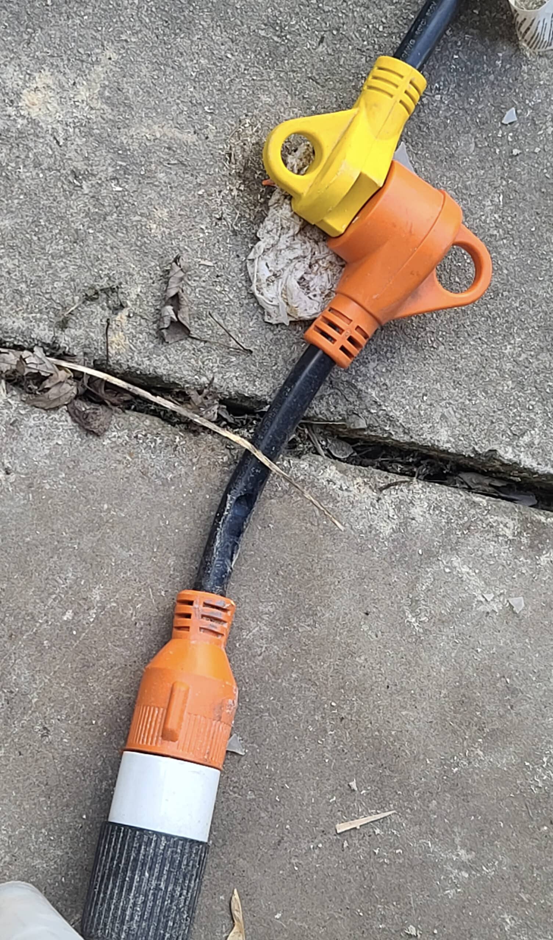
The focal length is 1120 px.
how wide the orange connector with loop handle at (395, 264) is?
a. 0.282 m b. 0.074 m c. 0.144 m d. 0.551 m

b.

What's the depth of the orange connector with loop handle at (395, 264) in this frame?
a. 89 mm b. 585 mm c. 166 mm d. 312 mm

b.

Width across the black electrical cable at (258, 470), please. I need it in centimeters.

1.7 cm.

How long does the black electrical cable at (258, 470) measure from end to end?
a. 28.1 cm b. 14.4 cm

b.

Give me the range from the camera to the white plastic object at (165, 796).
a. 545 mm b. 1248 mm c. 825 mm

a.

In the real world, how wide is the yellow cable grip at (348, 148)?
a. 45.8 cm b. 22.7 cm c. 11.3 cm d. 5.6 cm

d.

